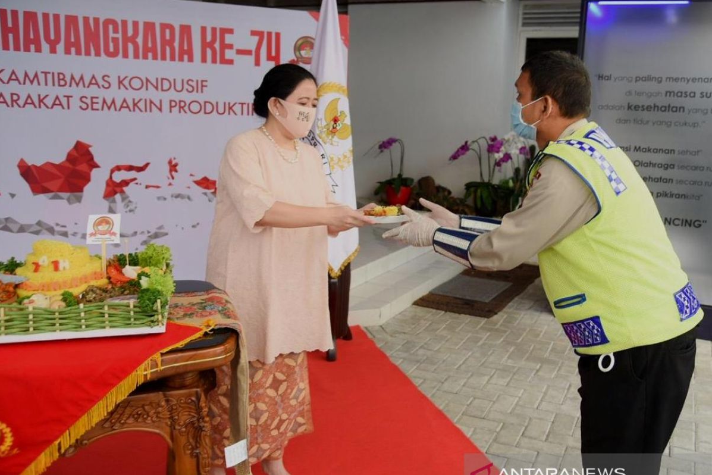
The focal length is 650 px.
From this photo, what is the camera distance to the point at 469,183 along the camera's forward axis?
8040mm

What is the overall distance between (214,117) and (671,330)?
2.85 m

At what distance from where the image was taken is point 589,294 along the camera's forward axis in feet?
5.91

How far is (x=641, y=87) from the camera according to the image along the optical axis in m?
4.76

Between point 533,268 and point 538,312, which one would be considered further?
point 533,268

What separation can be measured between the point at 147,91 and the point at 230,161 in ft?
5.63

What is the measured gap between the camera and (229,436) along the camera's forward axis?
2.27 m

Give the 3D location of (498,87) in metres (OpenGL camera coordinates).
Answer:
(1.73, 1.81, -7.88)

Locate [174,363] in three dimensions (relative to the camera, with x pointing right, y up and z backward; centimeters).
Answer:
(-45, -31, -161)

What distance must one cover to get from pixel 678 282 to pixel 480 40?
655 cm

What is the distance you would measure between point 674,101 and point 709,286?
1375mm

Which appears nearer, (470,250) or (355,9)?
(470,250)

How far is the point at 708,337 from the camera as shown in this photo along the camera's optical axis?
4.66m

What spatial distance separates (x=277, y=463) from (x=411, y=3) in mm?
6924

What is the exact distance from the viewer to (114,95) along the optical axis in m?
3.63

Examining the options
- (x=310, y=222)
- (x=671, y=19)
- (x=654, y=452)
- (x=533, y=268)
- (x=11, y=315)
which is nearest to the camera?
(x=11, y=315)

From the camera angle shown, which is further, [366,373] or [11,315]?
[366,373]

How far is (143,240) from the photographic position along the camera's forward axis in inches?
152

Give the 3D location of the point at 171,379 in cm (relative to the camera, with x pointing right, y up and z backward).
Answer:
(-49, -37, -171)

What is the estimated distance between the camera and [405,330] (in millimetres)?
4727

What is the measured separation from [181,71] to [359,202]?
202 inches

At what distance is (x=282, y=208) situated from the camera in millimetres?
2207

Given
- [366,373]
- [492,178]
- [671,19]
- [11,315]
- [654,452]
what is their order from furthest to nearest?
1. [492,178]
2. [671,19]
3. [366,373]
4. [654,452]
5. [11,315]
